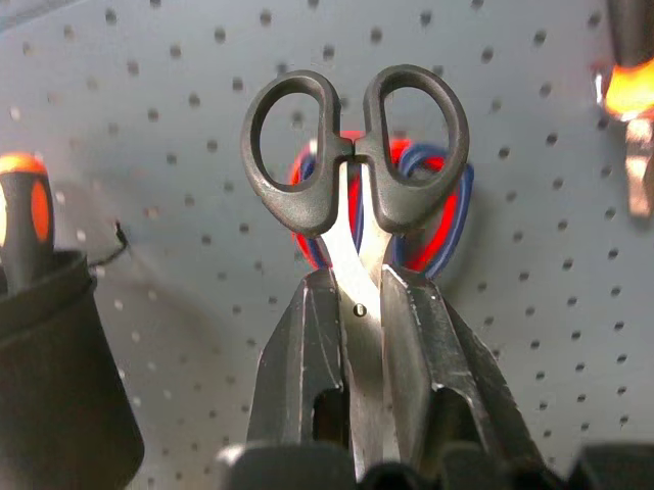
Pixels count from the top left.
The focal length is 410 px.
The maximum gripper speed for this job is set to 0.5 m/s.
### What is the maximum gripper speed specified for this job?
0.5 m/s

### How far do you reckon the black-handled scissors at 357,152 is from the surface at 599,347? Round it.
roughly 27 cm

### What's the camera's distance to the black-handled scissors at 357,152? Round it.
roughly 10 cm

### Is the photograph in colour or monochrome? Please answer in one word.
Colour

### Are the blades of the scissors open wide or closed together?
The blades of the scissors are closed together.

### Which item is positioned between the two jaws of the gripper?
The pair of scissors

